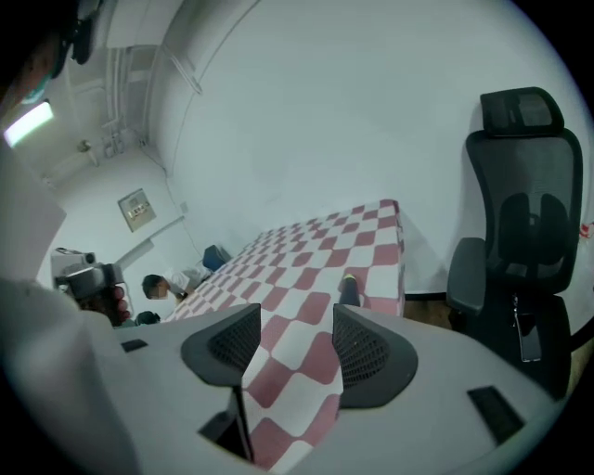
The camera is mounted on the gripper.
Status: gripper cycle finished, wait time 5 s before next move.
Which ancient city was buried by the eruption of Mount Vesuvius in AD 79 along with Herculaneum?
Pompeii was buried by the eruption.
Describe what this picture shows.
A wide-angle view over a gripper's two dark jaws shows a table with a red and white checkered cloth, a black office chair on the right, and a person in the background on the left.
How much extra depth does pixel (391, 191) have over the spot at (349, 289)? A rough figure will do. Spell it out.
Thirty centimetres
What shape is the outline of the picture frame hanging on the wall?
Rectangular
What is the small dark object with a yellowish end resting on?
The checkered tablecloth
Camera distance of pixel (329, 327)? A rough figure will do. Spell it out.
Twenty-three centimetres
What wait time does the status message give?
5 s
